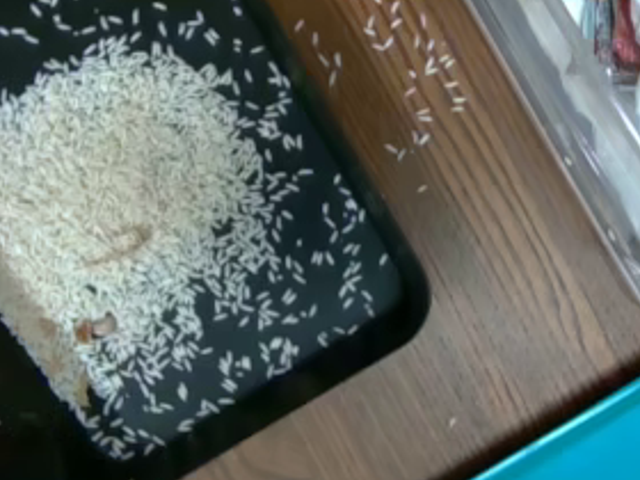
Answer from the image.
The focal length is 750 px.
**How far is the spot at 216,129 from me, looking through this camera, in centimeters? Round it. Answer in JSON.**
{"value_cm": 36}

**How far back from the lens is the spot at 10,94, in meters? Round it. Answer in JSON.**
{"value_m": 0.36}

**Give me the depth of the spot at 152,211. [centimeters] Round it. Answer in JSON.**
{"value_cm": 36}

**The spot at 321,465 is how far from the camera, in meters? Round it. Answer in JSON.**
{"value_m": 0.37}

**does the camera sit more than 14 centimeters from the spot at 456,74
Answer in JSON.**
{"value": true}

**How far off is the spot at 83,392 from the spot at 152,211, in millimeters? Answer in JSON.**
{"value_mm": 90}

